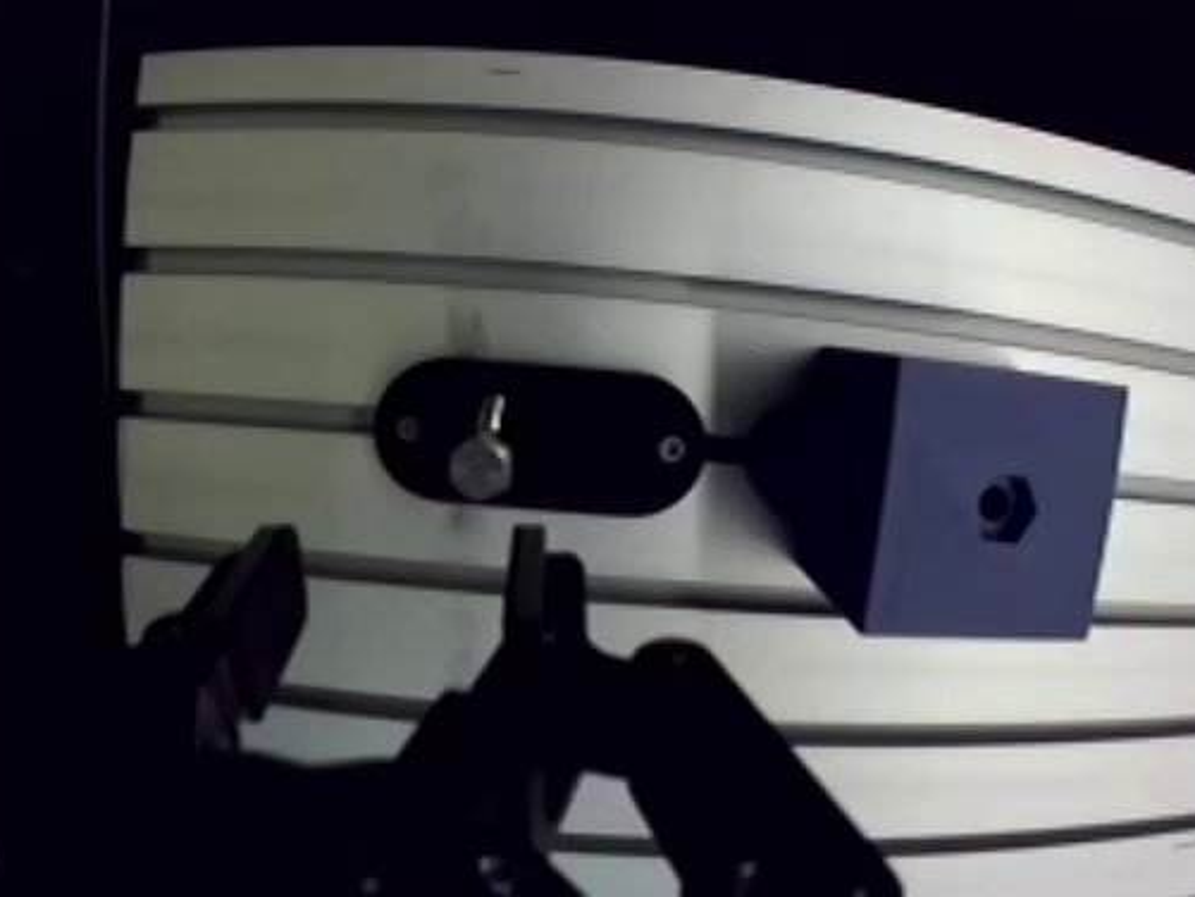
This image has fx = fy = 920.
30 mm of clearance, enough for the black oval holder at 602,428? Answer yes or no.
No

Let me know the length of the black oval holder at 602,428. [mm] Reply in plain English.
End to end, the black oval holder at 602,428 spans about 103 mm.

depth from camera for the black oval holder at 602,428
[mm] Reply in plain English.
The black oval holder at 602,428 is at a depth of 282 mm.

